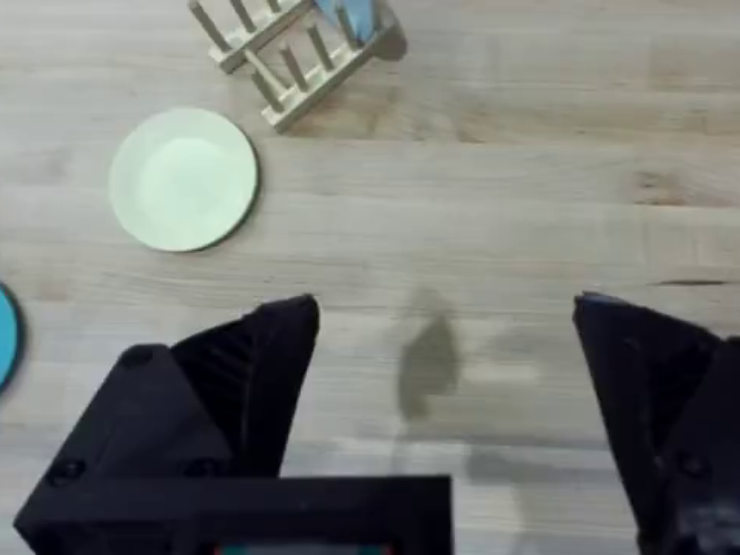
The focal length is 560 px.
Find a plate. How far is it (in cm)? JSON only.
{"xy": [184, 168], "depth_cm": 44.0}
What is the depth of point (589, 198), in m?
0.426
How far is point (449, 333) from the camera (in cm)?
41.4
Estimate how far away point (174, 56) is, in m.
0.461
